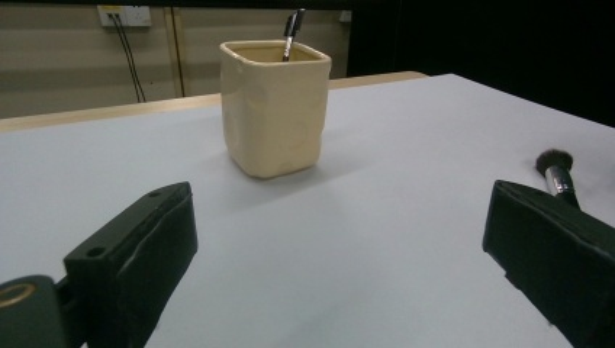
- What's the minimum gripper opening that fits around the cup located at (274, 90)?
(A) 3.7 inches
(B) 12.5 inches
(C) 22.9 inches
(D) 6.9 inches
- A
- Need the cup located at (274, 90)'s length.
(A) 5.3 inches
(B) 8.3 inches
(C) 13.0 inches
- A
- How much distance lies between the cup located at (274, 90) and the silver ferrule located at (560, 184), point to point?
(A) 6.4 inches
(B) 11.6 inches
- B
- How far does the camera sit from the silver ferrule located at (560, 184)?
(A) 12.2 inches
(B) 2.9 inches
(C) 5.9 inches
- A
